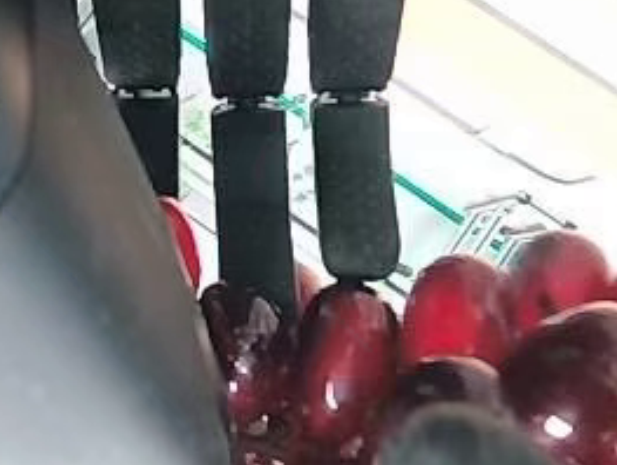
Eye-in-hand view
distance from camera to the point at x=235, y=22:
13.4 centimetres
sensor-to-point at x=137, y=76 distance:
13.7 centimetres
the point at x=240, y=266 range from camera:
14.3 centimetres
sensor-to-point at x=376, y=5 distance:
13.0 centimetres
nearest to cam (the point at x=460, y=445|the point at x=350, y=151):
the point at x=460, y=445
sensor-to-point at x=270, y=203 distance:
14.5 centimetres
